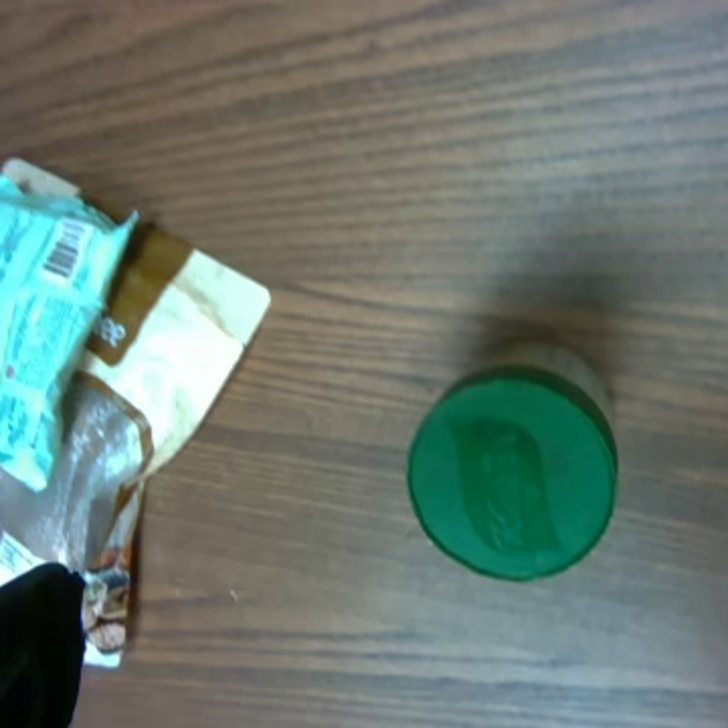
**Which way does the bag at (43, 423) travel if it's shoved outward, away from the photo's middle, left or right?**
left

**If a curtain were drawn across the photo starting from the left edge, would the bag at (43, 423) be hidden before the centre is?**
yes

